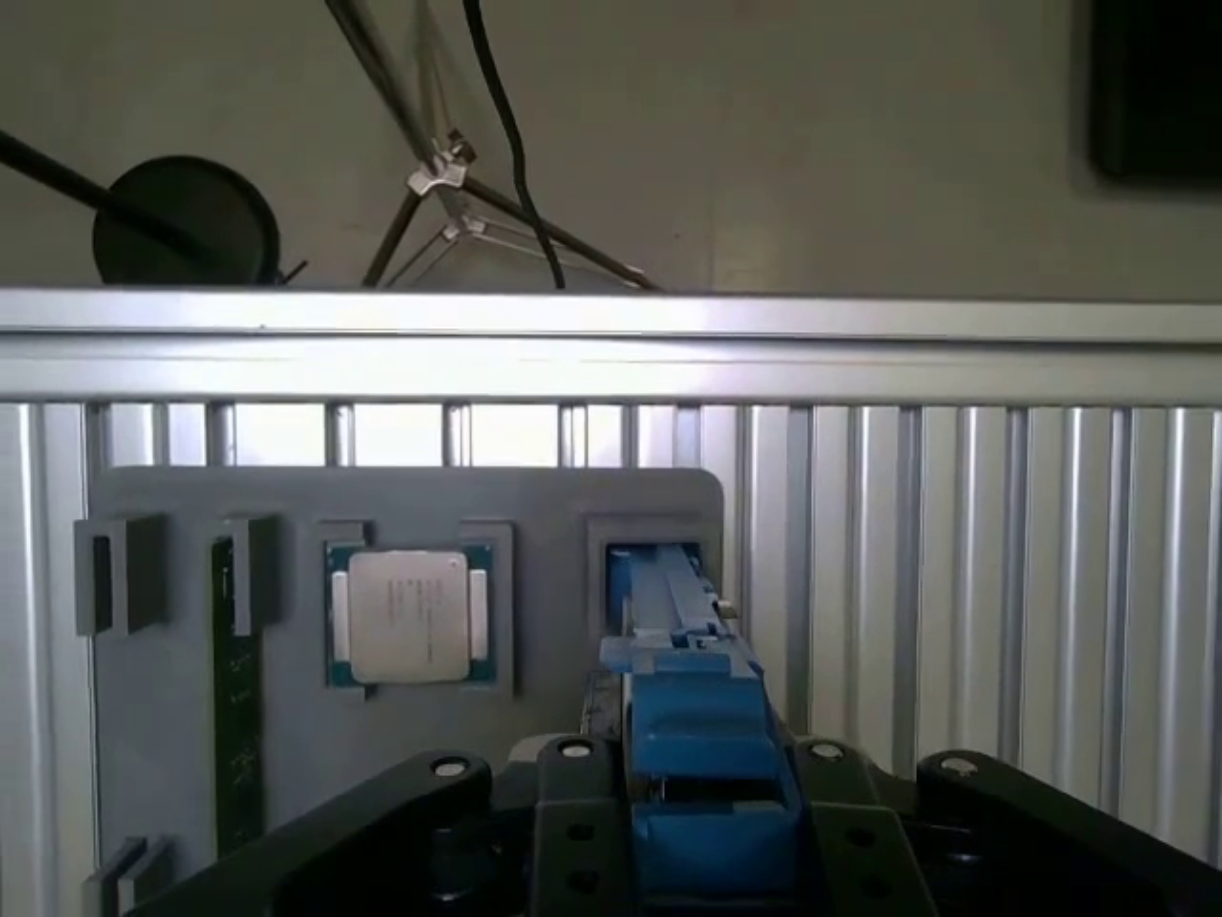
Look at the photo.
Give me the depth of the small silver chip at (x=409, y=621). Use centimeters. Roughly is fine. Answer: 24
The small silver chip at (x=409, y=621) width in centimeters? Roughly is fine. Answer: 4
Find the distance between the stand at (x=443, y=176) and the camera. Use centimeters. Roughly is fine. Answer: 68
